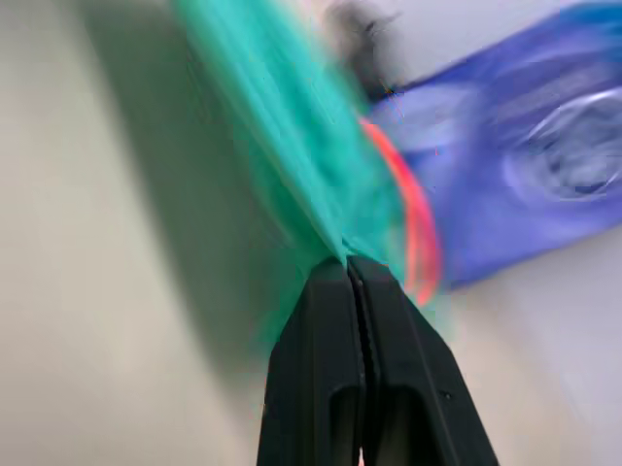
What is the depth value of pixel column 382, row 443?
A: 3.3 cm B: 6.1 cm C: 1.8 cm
B
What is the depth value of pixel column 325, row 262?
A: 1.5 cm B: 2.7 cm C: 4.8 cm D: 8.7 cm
D
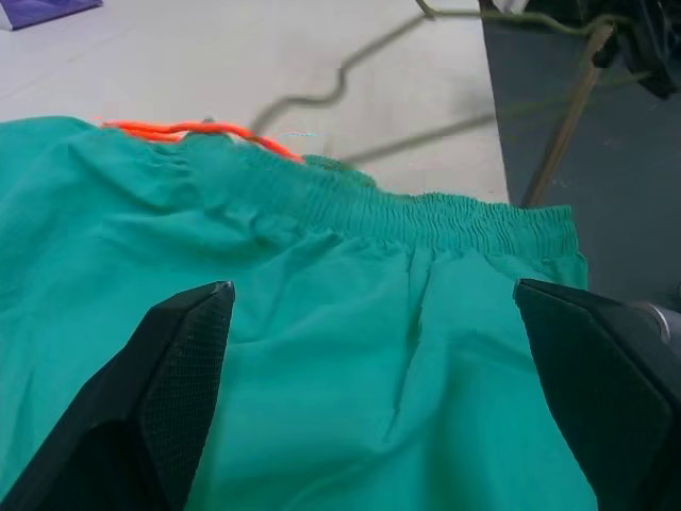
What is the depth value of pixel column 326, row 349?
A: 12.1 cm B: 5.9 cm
A
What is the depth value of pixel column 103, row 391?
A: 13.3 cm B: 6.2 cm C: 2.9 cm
B
